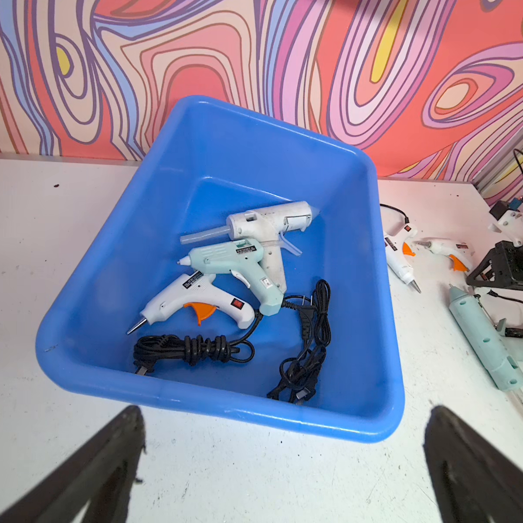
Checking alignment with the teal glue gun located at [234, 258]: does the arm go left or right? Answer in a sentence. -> Horizontally, the teal glue gun located at [234, 258] is offset from the gripper to the left.
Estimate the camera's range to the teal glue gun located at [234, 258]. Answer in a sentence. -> The distance between the lens and the teal glue gun located at [234, 258] is 387 millimeters.
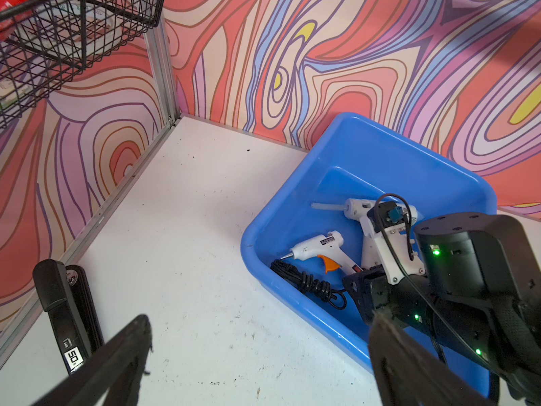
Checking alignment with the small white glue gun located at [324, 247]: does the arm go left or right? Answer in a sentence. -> Horizontally, the small white glue gun located at [324, 247] is offset from the gripper to the right.
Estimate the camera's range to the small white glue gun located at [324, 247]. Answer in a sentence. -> The distance between the lens and the small white glue gun located at [324, 247] is 405 millimeters.
